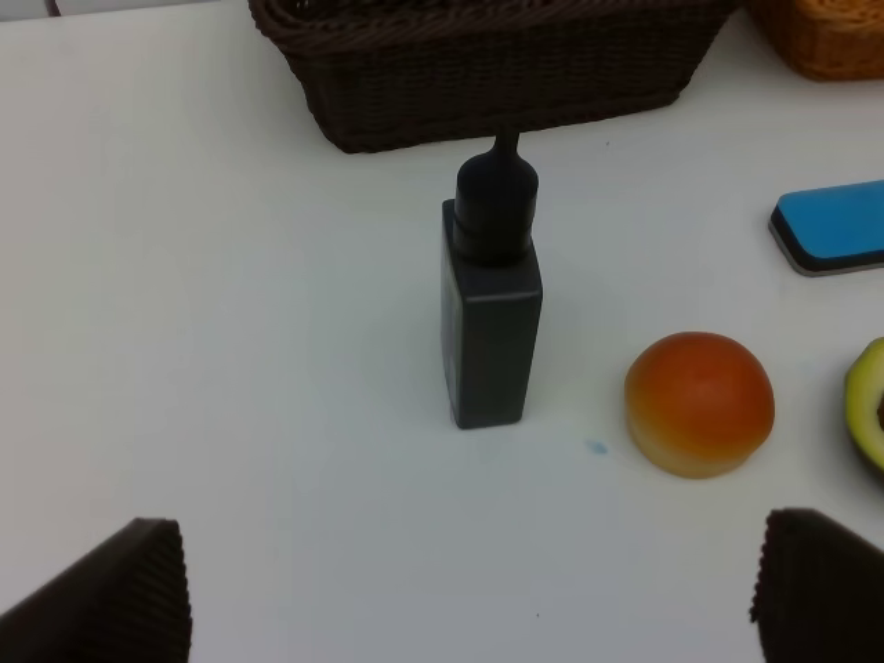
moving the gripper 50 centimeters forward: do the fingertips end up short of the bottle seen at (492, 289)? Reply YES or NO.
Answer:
NO
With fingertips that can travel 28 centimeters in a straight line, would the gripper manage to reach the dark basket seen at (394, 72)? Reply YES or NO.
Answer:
NO
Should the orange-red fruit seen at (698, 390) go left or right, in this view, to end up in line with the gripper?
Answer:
left
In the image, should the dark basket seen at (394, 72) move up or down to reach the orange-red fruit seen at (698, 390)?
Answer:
down
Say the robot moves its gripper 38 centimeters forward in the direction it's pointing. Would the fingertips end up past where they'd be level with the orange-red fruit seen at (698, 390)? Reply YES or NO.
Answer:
YES
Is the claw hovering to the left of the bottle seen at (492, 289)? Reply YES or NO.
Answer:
YES
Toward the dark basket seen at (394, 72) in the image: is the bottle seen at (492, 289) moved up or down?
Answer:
up
